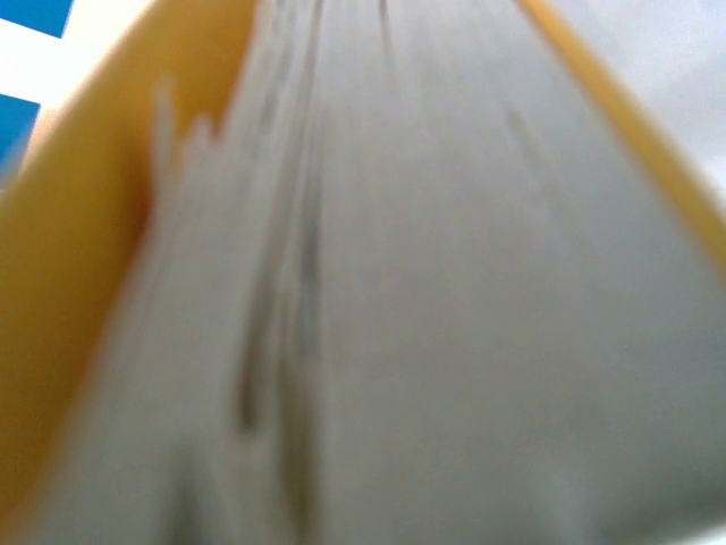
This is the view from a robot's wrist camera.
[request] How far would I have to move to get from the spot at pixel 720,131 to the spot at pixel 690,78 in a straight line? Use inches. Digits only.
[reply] 1.1
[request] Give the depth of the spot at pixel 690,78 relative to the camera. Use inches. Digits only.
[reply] 7.6
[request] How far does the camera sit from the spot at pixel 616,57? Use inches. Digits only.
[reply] 8.4
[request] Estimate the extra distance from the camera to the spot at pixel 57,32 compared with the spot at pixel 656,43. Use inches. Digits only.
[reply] 12.4
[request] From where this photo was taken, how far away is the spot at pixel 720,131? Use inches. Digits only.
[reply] 7.3
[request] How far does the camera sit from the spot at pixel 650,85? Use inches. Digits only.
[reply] 8.0
